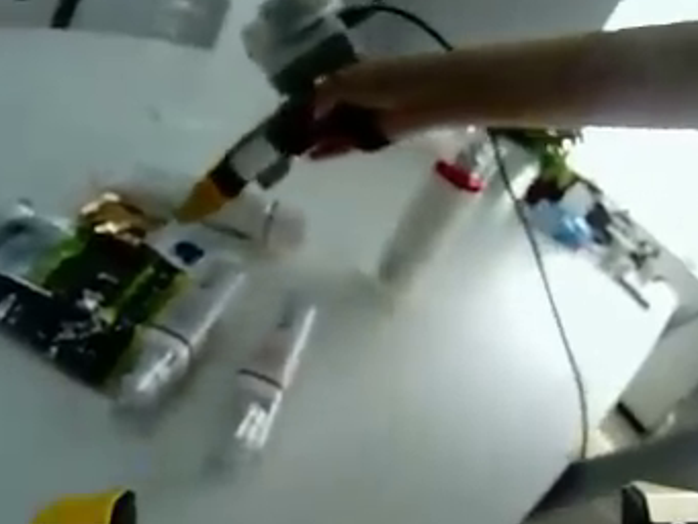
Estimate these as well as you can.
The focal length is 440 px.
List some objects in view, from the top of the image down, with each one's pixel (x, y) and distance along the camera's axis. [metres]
- green potted plant: [551, 148], 0.993 m
- white plastic tube: [179, 332], 0.212 m
- white plastic tube: [263, 381], 0.216 m

